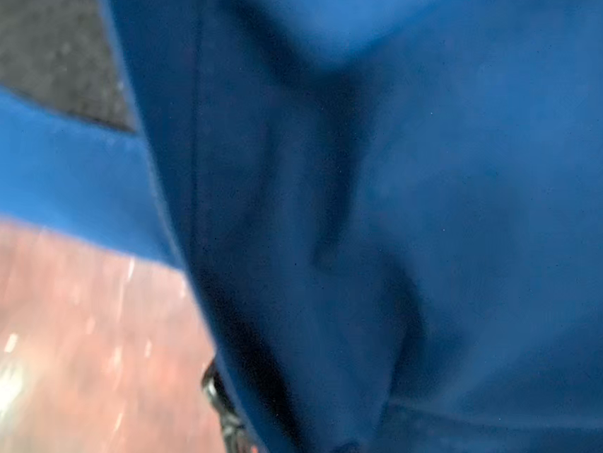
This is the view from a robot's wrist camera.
The depth of the spot at pixel (83, 304) is 108 mm.
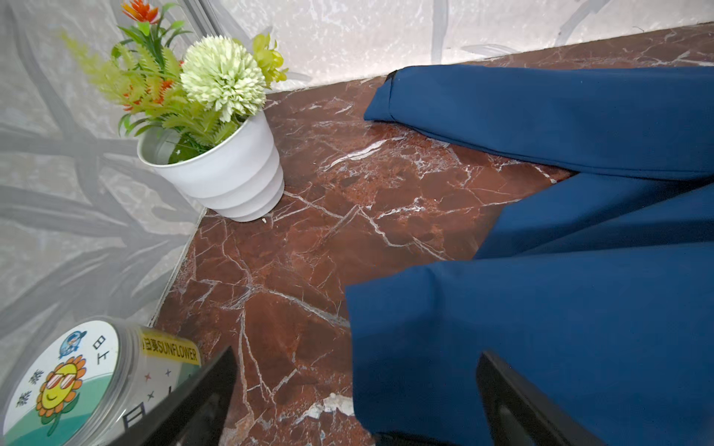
The depth of the spot at pixel (624, 41) is 376 mm.
